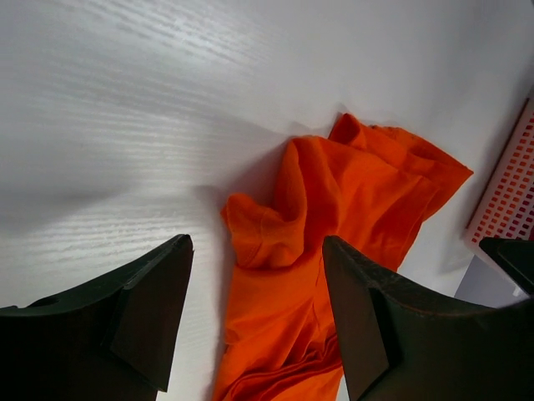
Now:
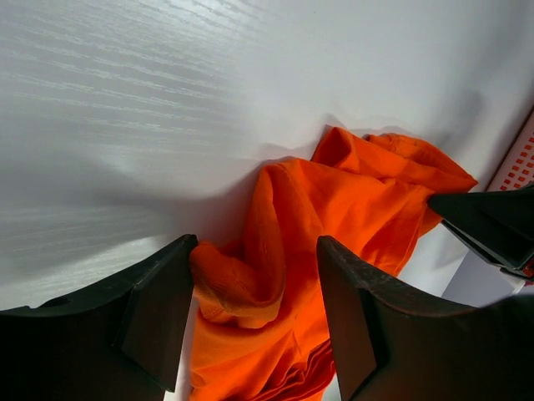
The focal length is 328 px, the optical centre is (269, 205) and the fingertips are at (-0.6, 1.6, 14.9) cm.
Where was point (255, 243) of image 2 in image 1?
[284, 200]
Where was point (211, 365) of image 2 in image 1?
[244, 319]
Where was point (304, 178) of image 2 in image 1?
[324, 153]
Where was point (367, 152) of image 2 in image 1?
[373, 138]
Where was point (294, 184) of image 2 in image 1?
[316, 153]
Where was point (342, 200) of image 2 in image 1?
[355, 175]
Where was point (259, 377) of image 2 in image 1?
[282, 347]
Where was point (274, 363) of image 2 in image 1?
[297, 334]
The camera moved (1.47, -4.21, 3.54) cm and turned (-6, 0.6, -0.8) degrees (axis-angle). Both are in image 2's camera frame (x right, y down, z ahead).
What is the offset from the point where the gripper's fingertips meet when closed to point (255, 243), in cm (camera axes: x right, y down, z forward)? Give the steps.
In image 1: (284, 200)
Lens distortion: small
Corrected for the turn = (284, 200) rotated by (6, -0.6, 0.8) degrees = (281, 166)
Parallax in y = 166 - 243 = -77 px
Pixels from centre = 166 - 205 = -39 px
Depth = (focal length · move down - pixels from centre · move ahead) / parallax = (328 · (-4.21) - (-39) · 3.54) / (-77) = (-1380.88 - (-138.06)) / (-77) = -1242.82 / (-77) = 16.1 cm
Right of the camera = (x - centre x) · depth / focal length = (255 - 269) · 16.1 / 328 = -0.7 cm
Down from the camera = (y - centre y) · depth / focal length = (243 - 205) · 16.1 / 328 = 1.9 cm
Offset = (right, down, depth) - fingertips = (-0.7, 1.9, 16.1) - (-0.6, 1.6, 14.9) = (-0.1, 0.3, 1.2) cm
Between the fingers? maybe
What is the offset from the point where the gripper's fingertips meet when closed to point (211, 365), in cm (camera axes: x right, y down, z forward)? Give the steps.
In image 1: (244, 319)
Lens distortion: small
Corrected for the turn = (244, 319) rotated by (6, -0.6, 0.8) degrees = (240, 281)
Parallax in y = 281 - 365 = -84 px
Pixels from centre = 281 - 205 = 76 px
Depth = (focal length · move down - pixels from centre · move ahead) / parallax = (328 · (-4.21) - 76 · 3.54) / (-84) = (-1380.88 - 269.04) / (-84) = -1649.92 / (-84) = 19.6 cm
Right of the camera = (x - centre x) · depth / focal length = (211 - 269) · 19.6 / 328 = -3.5 cm
Down from the camera = (y - centre y) · depth / focal length = (365 - 205) · 19.6 / 328 = 9.6 cm
Offset = (right, down, depth) - fingertips = (-3.5, 9.6, 19.6) - (-0.6, 1.6, 14.9) = (-2.9, 8.0, 4.7) cm
Between the fingers? no
